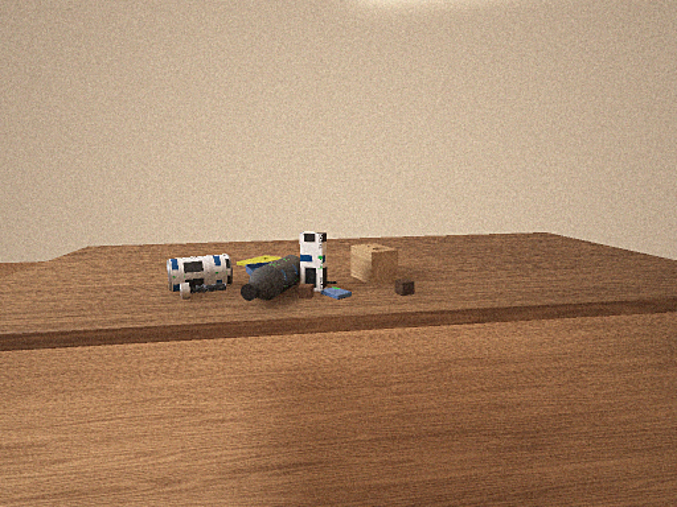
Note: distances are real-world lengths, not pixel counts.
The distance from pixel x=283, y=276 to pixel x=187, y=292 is 18.0 cm.
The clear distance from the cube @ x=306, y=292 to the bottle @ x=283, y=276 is 2.3 cm.
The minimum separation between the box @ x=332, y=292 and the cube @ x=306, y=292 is 1.6 cm.
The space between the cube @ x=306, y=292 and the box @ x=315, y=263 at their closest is 2.8 cm.
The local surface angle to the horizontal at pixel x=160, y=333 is 90 deg.
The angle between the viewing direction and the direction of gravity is 79 deg.
